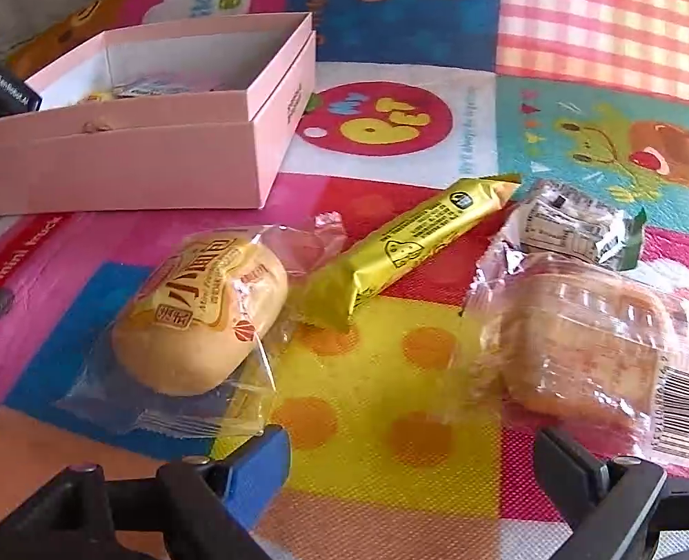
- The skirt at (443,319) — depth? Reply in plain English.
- This photo doesn't show any skirt.
- What's the depth to the surface at (200,396)? Reply in plain English.
- The surface at (200,396) lies at roughly 18.2 cm from the camera.
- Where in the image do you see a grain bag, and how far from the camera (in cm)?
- I don't see any grain bag in this image.
- Is a wrapped bun in the frame? True or false?
- true
- Estimate the real-world distance between the surface at (46,343) and the surface at (501,482). Reply in plain English.
- The surface at (501,482) lies at a distance from the surface at (46,343) of about 19.7 cm.
- Find a yellow bar. Give the pixel, then the depth in cm.
- (403,250), 21.5 cm
- Say the depth of the small crinkled packet at (576,226). Reply in plain English.
- By my estimate, the small crinkled packet at (576,226) is 23.2 cm from the camera.
